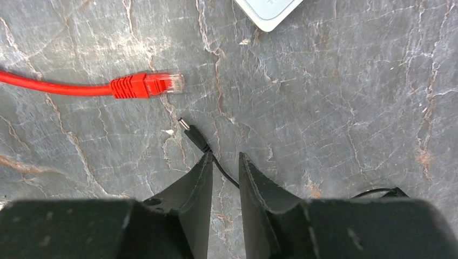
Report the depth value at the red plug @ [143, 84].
~13.7 cm
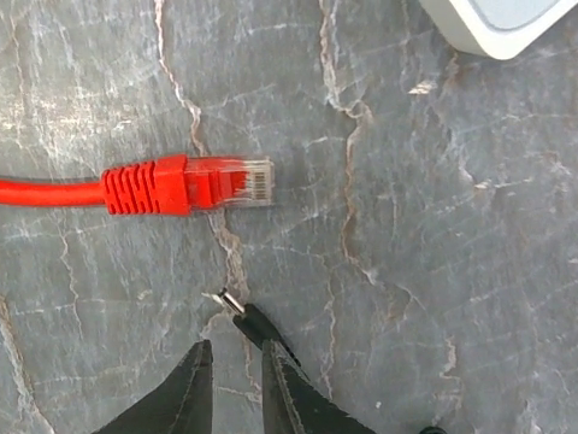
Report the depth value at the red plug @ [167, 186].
~12.9 cm
